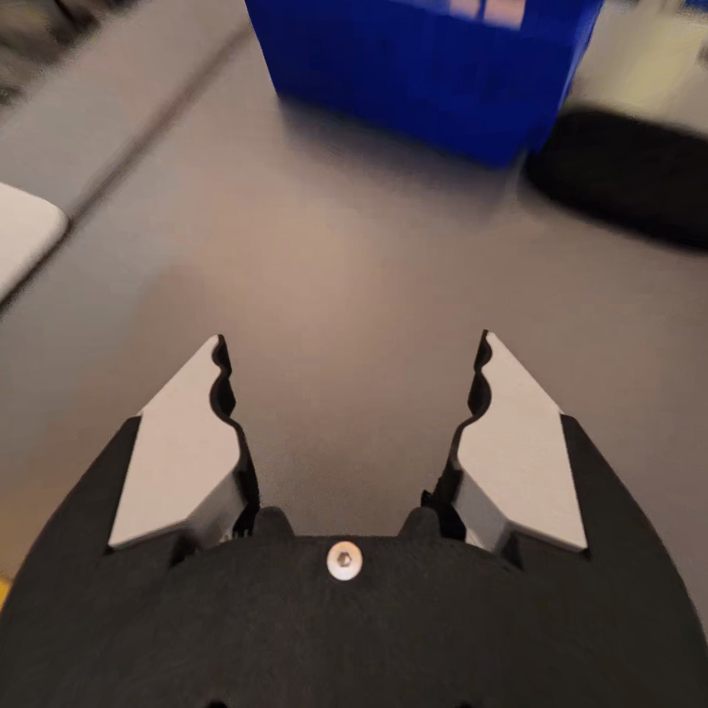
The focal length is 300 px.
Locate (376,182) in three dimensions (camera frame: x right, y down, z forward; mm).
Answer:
(22, -167, 289)

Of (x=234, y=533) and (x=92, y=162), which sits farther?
(x=92, y=162)

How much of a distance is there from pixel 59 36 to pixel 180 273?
2465mm

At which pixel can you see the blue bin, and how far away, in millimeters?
(413, 69), 247 millimeters

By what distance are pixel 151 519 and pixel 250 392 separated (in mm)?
168

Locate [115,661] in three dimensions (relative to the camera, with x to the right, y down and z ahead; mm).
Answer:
(-32, 42, 40)

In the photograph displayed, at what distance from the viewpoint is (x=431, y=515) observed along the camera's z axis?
0.060 metres

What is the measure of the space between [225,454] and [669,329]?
32.8cm

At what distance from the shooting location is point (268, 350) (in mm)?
235

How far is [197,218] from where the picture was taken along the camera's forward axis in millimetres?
277

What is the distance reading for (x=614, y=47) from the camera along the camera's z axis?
0.347 metres

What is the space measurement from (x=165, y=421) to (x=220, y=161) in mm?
315

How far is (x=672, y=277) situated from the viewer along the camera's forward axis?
250mm

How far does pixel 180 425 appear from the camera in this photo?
8.1cm

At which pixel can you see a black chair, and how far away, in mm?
(620,172), 264 mm

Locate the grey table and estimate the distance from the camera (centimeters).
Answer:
(344, 268), 25.8 centimeters

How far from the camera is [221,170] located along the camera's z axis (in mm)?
296

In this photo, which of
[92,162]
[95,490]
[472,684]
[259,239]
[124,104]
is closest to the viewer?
[472,684]

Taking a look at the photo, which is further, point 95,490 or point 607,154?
point 607,154

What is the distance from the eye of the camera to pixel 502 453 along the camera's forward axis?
7.3 cm
